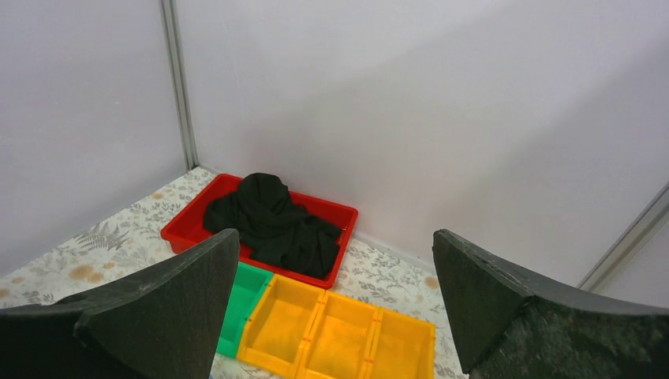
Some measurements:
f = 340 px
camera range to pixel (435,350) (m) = 0.742
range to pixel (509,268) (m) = 0.097
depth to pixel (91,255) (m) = 0.825
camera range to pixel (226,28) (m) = 0.867
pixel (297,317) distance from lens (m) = 0.762
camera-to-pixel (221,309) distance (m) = 0.126
